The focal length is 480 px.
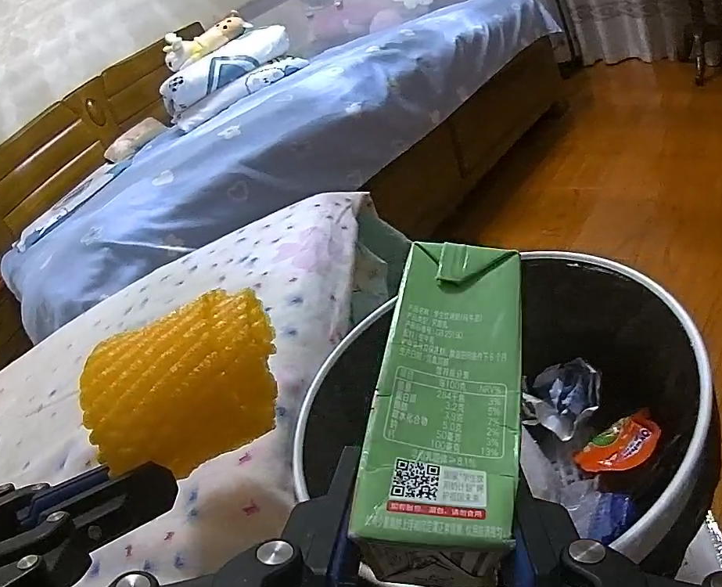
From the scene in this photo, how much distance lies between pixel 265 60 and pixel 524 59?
101.3 cm

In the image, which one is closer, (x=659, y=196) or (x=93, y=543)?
(x=93, y=543)

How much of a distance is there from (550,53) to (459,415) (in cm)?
182.0

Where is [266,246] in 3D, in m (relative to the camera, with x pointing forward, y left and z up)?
(0.401, 0.080, 0.040)

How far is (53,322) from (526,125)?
143.2 cm

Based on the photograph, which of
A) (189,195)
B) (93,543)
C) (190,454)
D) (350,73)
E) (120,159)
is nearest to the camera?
(93,543)

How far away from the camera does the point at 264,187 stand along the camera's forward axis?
812mm

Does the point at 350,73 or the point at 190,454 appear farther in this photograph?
the point at 350,73

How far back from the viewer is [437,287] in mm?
126

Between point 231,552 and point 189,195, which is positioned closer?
point 231,552

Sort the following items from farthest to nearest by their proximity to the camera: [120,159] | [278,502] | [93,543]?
[120,159]
[278,502]
[93,543]

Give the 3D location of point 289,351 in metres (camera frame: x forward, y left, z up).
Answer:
(0.275, 0.041, -0.032)

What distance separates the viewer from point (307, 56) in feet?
7.653

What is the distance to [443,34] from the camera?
3.786 feet

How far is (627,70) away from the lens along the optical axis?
6.014 ft

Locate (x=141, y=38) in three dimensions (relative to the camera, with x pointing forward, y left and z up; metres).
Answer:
(2.450, 1.381, 1.571)

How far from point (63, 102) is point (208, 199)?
2.198m

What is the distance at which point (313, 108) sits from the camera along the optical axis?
0.895m

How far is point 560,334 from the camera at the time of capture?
0.277 meters

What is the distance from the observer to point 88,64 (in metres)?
2.258

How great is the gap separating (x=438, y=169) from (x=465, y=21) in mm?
499

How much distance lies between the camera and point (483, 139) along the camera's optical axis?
4.248ft

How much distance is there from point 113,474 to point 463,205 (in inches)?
51.38
